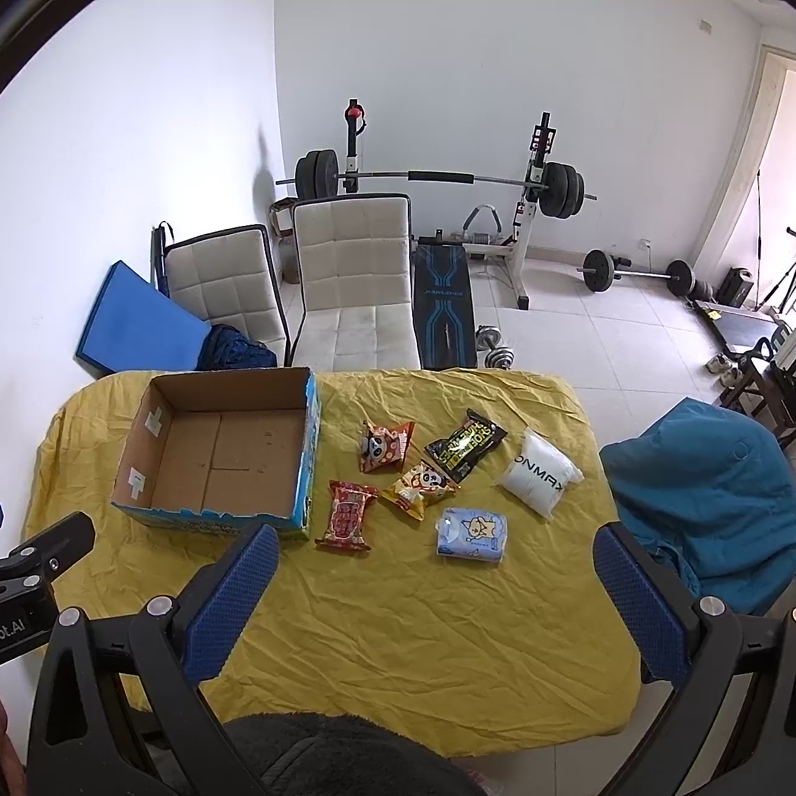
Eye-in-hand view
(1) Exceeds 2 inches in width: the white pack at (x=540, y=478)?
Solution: Yes.
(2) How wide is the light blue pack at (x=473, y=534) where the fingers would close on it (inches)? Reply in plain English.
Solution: Measured across, the light blue pack at (x=473, y=534) comes to 4.0 inches.
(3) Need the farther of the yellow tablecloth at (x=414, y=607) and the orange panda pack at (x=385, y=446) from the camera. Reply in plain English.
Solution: As for the yellow tablecloth at (x=414, y=607) and the orange panda pack at (x=385, y=446), the farther away is the orange panda pack.
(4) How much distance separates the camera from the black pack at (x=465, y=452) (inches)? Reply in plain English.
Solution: Relative to the camera, the black pack at (x=465, y=452) sits at a depth of 23.9 inches.
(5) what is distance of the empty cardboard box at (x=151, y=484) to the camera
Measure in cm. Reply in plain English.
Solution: Seen from the camera, the empty cardboard box at (x=151, y=484) lies at a depth of 52.0 centimeters.
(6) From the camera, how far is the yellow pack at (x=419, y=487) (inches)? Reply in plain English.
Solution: The yellow pack at (x=419, y=487) has a depth from the camera of 22.2 inches.
